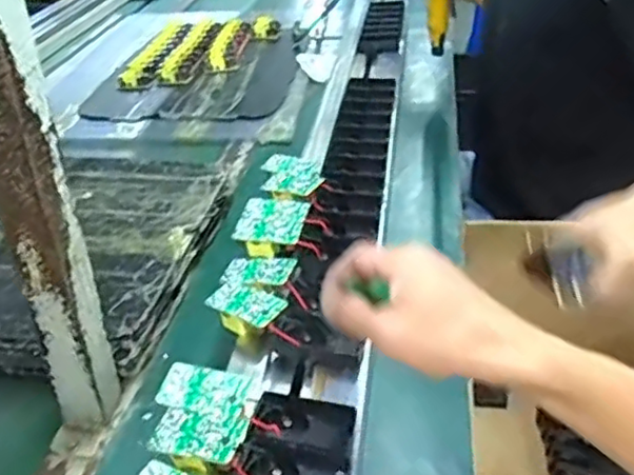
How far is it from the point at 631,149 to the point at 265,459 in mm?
687

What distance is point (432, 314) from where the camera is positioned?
0.43m

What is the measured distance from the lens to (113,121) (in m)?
1.07

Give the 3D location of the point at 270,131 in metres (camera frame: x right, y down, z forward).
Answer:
(-0.071, -0.160, 1.020)

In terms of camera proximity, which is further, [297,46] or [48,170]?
[297,46]

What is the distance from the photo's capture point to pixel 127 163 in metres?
0.87

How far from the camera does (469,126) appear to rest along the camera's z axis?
112.3 centimetres

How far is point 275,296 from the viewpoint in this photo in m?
0.57

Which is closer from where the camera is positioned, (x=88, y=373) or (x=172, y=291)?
(x=88, y=373)

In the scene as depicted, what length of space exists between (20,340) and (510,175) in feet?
2.56

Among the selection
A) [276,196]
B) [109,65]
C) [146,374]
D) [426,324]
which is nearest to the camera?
[426,324]

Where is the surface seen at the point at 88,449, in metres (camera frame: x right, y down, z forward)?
(-0.186, 0.173, 0.551)

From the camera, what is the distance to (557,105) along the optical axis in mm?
967

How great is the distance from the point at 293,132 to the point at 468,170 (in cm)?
37.5

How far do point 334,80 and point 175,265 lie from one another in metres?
0.54

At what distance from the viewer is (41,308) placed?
500mm

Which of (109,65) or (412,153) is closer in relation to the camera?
(412,153)

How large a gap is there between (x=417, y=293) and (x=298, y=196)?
29.5 cm

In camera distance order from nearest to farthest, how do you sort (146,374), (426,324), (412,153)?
(426,324) → (146,374) → (412,153)

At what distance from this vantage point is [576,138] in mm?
971

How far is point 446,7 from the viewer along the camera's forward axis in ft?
3.47

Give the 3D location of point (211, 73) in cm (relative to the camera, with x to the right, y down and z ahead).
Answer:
(-19.0, -29.4, 120.2)

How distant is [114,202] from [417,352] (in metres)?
0.48
